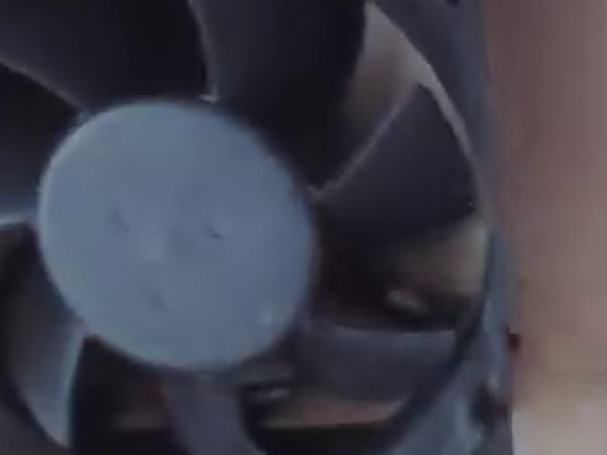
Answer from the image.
<question>Please tell me the depth of the spot at 135,330 as seen from the camera. Answer in cm. Format: JSON</question>
<answer>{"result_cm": 18.1}</answer>
<question>Estimate how far from the lens the spot at 122,173 is. Answer in cm. Format: JSON</question>
<answer>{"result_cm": 17.3}</answer>
<question>Would you say the fan at 186,213 sits under 7 cm away from the camera? Format: JSON</question>
<answer>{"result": false}</answer>
<question>Find the distance between the spot at 122,173 and the fan at 186,213. Answer in cm. Format: JSON</question>
<answer>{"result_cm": 1.1}</answer>
<question>Need depth of the spot at 466,168 from the camera. Answer in cm. Format: JSON</question>
<answer>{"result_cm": 17.7}</answer>
<question>what depth is the spot at 76,78 at
Answer in cm. Format: JSON</question>
<answer>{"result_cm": 17.7}</answer>
<question>does the spot at 502,182 sit further than 41 cm away from the lens
Format: JSON</question>
<answer>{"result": false}</answer>
